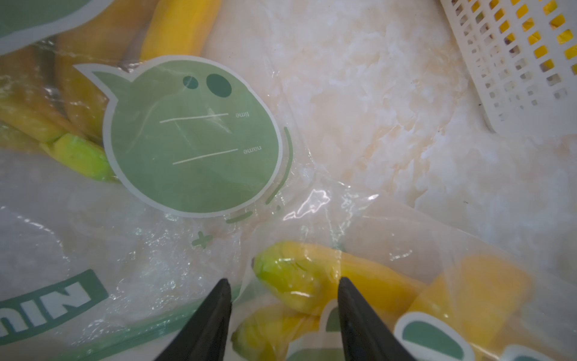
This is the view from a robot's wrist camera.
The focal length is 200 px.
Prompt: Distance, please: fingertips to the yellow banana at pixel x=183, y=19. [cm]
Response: 17.6 cm

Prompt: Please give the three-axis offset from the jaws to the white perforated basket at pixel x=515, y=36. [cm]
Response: Right: 17.7 cm, up: 10.7 cm and forward: 12.1 cm

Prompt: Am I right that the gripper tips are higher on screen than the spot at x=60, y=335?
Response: Yes

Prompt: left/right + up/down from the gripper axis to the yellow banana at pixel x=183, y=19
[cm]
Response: Left: 7.2 cm and up: 11.6 cm

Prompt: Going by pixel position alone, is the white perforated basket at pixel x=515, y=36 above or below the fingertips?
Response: Above

